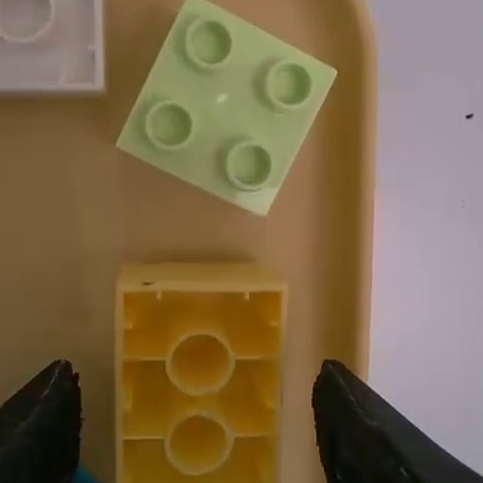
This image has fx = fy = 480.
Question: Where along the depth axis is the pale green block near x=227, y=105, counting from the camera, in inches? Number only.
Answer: 4

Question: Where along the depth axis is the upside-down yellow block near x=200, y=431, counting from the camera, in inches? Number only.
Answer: 4

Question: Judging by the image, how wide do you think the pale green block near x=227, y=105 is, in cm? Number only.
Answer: 3

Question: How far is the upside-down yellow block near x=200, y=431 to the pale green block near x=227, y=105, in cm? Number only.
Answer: 6

